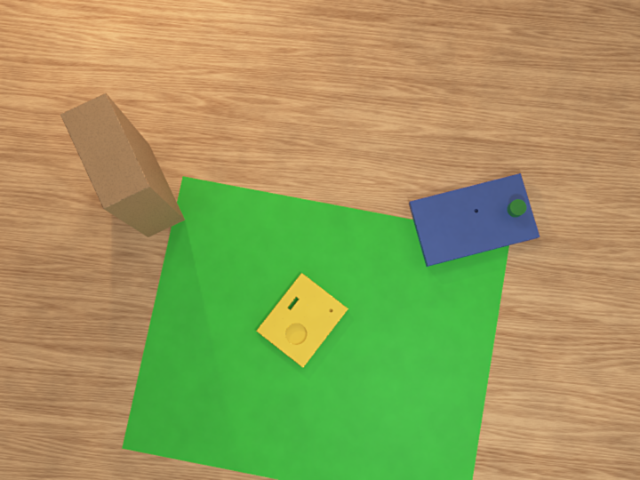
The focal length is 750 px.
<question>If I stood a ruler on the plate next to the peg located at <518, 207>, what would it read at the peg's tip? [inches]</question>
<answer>0.7 inches.</answer>
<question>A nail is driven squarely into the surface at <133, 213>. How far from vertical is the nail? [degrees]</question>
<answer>90 deg.</answer>
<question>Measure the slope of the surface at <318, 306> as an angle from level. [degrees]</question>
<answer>0 deg.</answer>
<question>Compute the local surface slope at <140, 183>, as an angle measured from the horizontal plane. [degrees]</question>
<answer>1 deg.</answer>
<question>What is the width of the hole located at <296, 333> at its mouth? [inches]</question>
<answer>1.2 inches.</answer>
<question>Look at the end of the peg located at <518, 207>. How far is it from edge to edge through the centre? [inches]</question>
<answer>0.9 inches.</answer>
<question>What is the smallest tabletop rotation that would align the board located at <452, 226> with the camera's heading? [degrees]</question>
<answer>76 deg.</answer>
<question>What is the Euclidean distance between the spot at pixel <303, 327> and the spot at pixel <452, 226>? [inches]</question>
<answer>10.3 inches.</answer>
